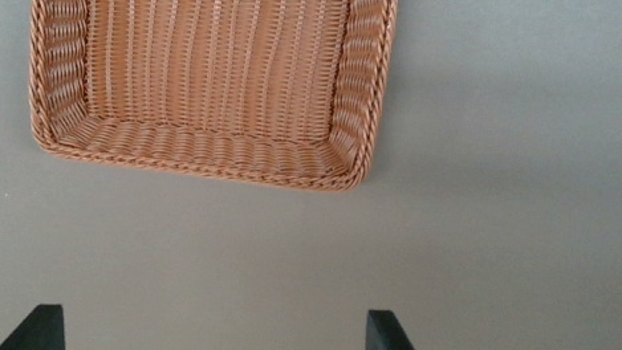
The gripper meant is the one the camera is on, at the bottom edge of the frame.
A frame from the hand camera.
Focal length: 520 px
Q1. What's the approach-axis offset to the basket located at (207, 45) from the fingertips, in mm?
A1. 397 millimeters more.

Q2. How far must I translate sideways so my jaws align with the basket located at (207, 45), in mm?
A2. Maybe 34 millimeters to the left.

